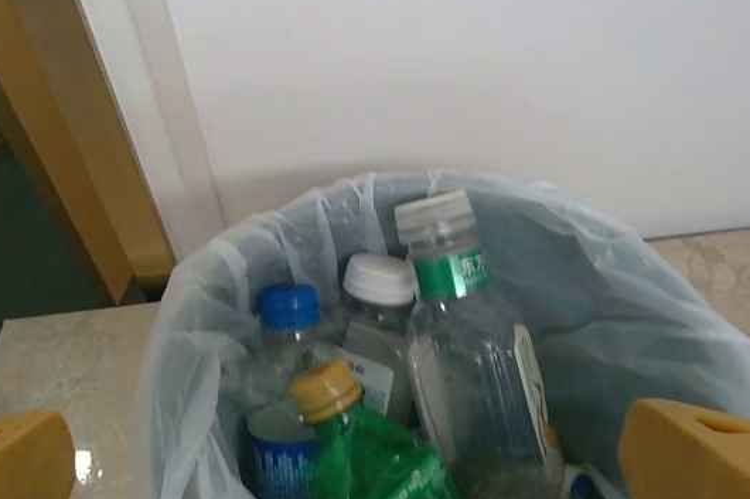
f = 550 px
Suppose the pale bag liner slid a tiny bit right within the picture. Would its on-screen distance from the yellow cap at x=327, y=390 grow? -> no
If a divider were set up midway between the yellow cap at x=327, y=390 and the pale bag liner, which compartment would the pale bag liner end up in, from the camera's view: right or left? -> left
